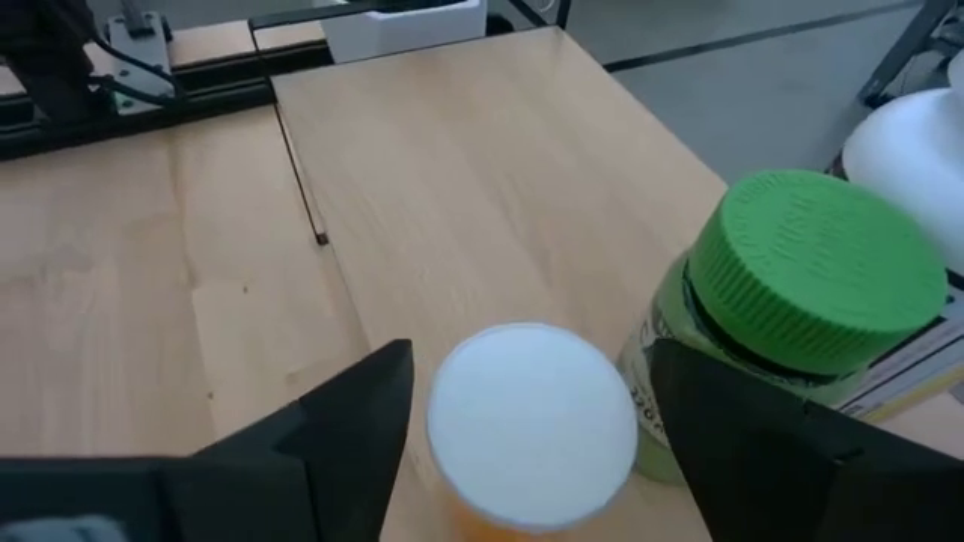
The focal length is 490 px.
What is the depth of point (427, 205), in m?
0.230
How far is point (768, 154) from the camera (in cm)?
188.4
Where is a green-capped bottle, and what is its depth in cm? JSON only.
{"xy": [799, 301], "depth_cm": 8.9}
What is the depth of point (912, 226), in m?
0.101
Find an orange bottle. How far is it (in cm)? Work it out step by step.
Pixel: (526, 429)
Endpoints: (433, 462), (629, 392)
Span in pixels = √((629 − 433)² + (462 − 392)²) = 208 px
True span ≈ 4.4 cm
Distance = focal length × true span ÷ span in pixels = 490 × 4.4 ÷ 208 = 10.4 cm
